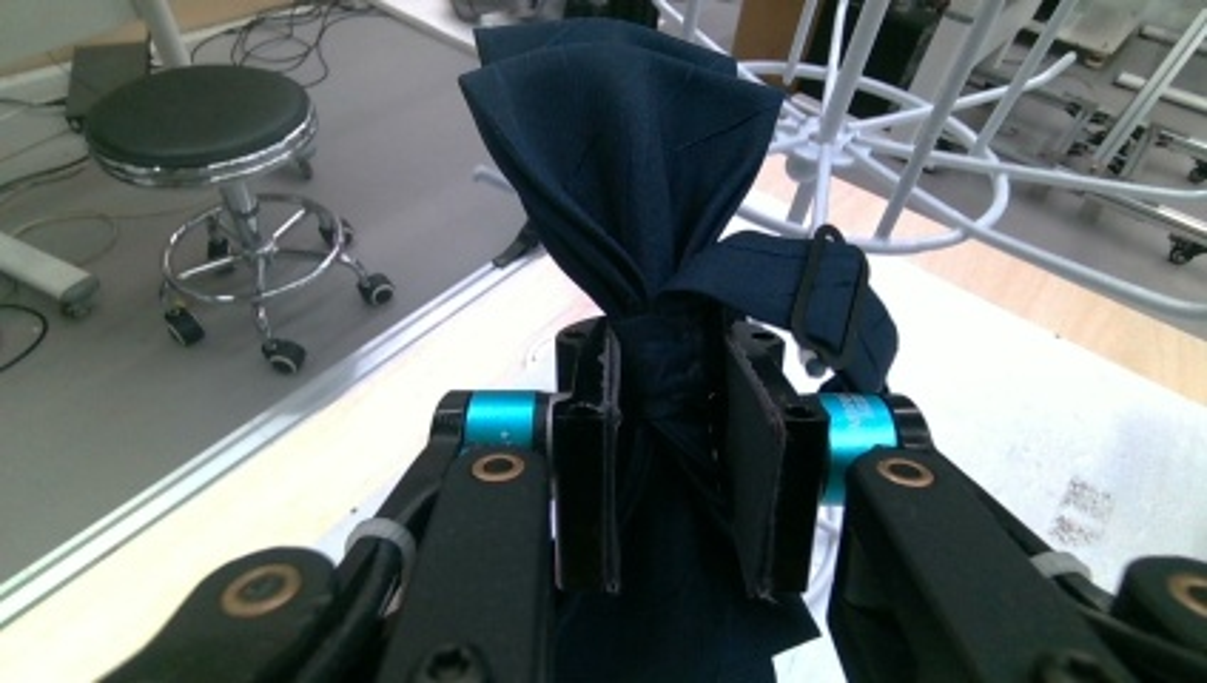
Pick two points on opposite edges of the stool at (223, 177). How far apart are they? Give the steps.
Physical size ≈ 51.4 cm
Opposite edges: (176, 69), (302, 359)
Size in the image = √((302 - 176)² + (359 - 69)²) = 316 px
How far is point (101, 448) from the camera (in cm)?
100.3
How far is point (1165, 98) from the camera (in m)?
2.239
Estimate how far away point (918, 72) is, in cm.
172.4
